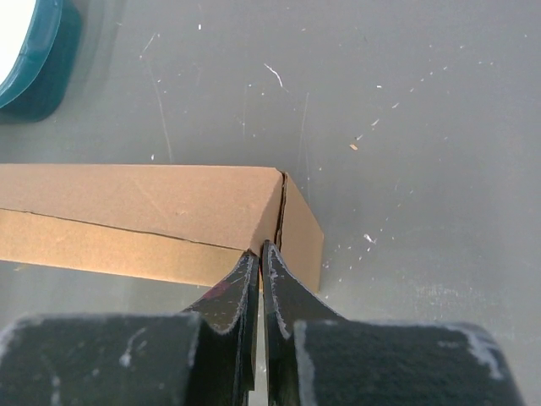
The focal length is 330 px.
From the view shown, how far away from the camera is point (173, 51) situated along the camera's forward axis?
0.44m

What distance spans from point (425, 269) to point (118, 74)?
45.5 centimetres

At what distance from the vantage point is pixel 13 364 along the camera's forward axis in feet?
0.10

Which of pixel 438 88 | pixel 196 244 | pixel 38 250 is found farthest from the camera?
pixel 438 88

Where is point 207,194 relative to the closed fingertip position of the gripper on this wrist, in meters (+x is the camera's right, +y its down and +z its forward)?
(-0.032, -0.027, 0.039)

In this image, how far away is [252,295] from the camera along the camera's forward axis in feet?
0.29

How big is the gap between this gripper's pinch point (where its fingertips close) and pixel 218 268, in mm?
29

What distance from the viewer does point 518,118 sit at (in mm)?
312

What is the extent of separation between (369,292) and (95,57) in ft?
1.59

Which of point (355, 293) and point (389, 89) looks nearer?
point (355, 293)

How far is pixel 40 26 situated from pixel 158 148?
20.7 centimetres

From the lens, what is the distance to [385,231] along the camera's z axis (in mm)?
321

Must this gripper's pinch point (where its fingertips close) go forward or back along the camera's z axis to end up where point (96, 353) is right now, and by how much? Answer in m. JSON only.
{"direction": "back", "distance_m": 0.118}

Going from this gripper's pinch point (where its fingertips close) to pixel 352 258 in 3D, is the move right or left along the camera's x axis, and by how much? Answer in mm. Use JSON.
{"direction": "right", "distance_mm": 84}

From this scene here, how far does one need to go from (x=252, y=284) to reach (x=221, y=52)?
39.3 cm

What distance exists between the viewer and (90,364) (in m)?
0.03

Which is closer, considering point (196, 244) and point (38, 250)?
point (196, 244)

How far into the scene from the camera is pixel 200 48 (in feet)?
1.41

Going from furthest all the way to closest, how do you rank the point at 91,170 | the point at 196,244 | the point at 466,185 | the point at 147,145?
the point at 147,145 > the point at 466,185 > the point at 91,170 > the point at 196,244

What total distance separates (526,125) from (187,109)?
364mm

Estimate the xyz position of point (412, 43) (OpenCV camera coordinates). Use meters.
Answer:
(0.154, -0.176, 0.356)

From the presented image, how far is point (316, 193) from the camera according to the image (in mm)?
347

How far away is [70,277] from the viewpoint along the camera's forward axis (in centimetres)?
40.3

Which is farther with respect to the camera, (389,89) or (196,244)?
(389,89)

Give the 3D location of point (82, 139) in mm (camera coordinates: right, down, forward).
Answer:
(-256, -90, 447)

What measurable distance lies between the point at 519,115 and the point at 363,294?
0.746ft

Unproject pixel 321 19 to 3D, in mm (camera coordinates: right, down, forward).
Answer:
(61, -223, 392)
